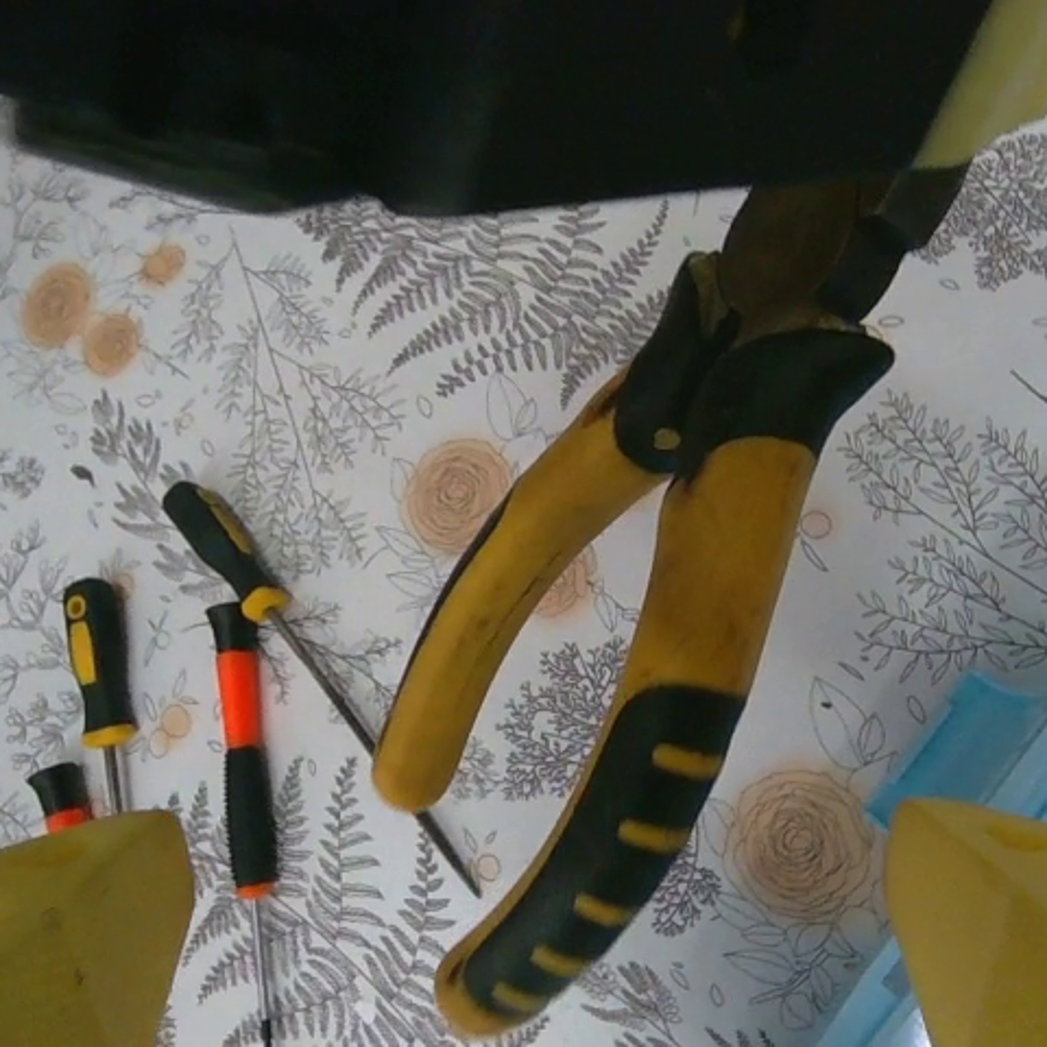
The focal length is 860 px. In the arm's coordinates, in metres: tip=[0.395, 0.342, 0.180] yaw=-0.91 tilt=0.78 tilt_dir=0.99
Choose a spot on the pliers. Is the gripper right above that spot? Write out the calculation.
Pliers: at (755, 358)
Spot straight below the gripper: (538, 847)
Gap right in the image ≈ 0.029 m
Gap up in the image ≈ 0.047 m
Image right, in the arm's axes = (cos(yaw), sin(yaw)) = (cos(-0.91), sin(-0.91)) = (0.614, -0.790)
Image up, in the arm's axes = (-sin(yaw), cos(yaw)) = (0.790, 0.614)
Move = gap right * image right + gap up * image up = 0.029 * (0.614, -0.790) + 0.047 * (0.790, 0.614) = (0.055, 0.006) m
New position = tip + move = (0.395, 0.342) + (0.055, 0.006) = (0.450, 0.348) m
Distance to move = sqrt(0.055^2 + 0.006^2) = 0.055 m
Lined up (within 0.02 m)? 0.055 >= 0.02, so no
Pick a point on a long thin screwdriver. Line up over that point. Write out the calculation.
Long thin screwdriver: at (199, 511)
Spot straight below the gripper: (538, 847)
Gap right in the image ≈ -0.164 m
Gap up in the image ≈ 0.098 m
Image right, in the arm's axes = (cos(yaw), sin(yaw)) = (cos(-0.91), sin(-0.91)) = (0.614, -0.790)
Image up, in the arm's axes = (-sin(yaw), cos(yaw)) = (0.790, 0.614)
Move = gap right * image right + gap up * image up = -0.164 * (0.614, -0.790) + 0.098 * (0.790, 0.614) = (-0.023, 0.190) m
New position = tip + move = (0.395, 0.342) + (-0.023, 0.190) = (0.372, 0.532) m
Distance to move = sqrt((-0.023)^2 + 0.190^2) = 0.191 m
Already lined up (within 0.02 m)? 0.191 >= 0.02, so no
